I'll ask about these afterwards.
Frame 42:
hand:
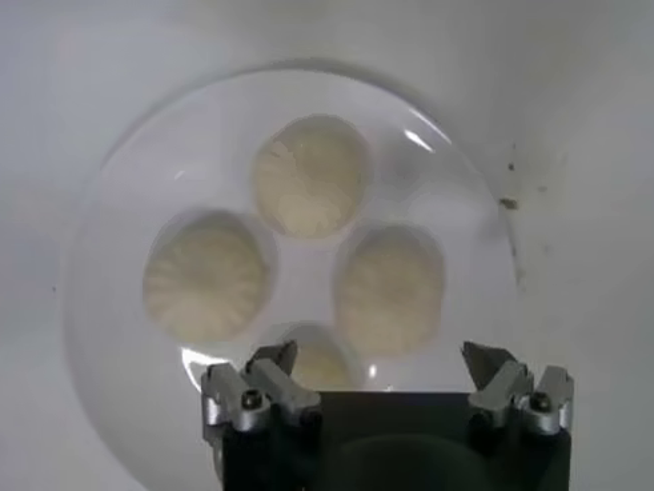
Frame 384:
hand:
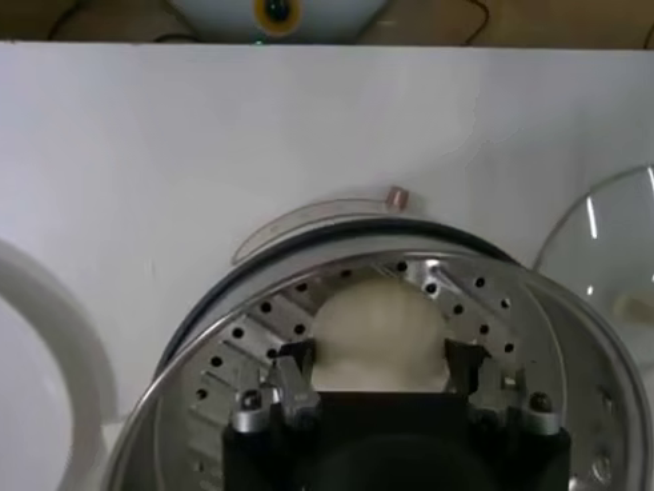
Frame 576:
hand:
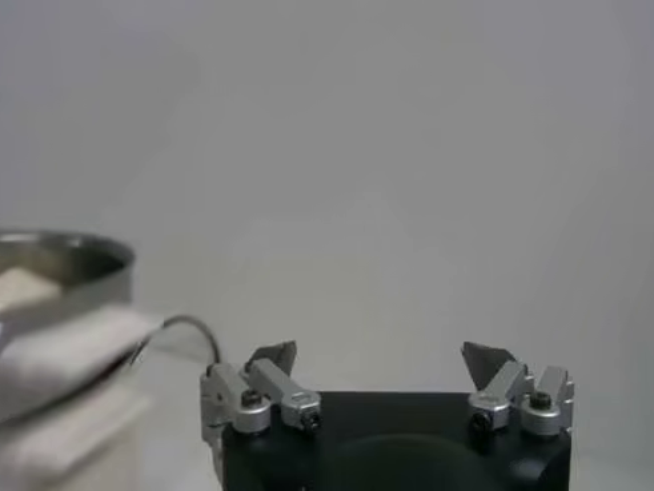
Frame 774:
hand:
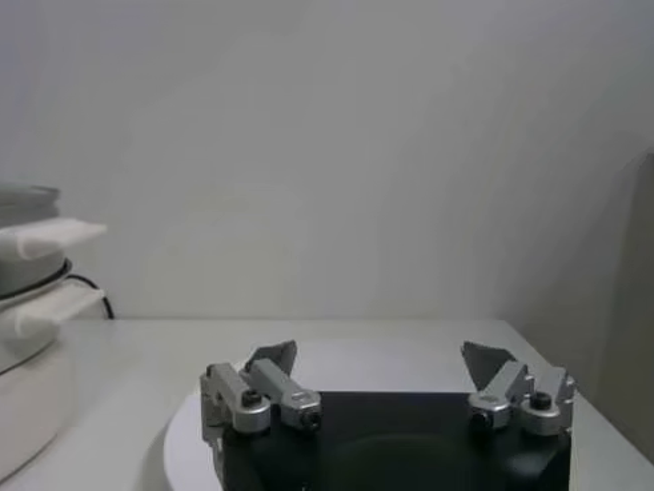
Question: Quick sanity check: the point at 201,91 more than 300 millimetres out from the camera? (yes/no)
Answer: Yes

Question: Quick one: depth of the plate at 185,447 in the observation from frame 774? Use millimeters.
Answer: 366 millimetres

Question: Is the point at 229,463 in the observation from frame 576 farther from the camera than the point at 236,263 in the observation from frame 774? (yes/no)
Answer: No

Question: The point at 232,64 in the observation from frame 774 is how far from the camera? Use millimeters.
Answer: 639 millimetres

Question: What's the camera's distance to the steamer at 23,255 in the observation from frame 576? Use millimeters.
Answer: 458 millimetres

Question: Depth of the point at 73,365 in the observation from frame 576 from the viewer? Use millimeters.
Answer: 253 millimetres

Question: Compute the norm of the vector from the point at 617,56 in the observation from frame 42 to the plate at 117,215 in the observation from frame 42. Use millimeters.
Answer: 385 millimetres

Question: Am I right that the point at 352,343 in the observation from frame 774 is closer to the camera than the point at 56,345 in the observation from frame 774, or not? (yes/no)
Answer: No

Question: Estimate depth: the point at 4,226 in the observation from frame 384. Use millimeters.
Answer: 374 millimetres

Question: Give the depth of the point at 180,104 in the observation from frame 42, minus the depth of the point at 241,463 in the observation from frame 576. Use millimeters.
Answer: 170 millimetres

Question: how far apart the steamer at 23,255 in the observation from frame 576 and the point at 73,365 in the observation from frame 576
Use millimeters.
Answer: 268 millimetres

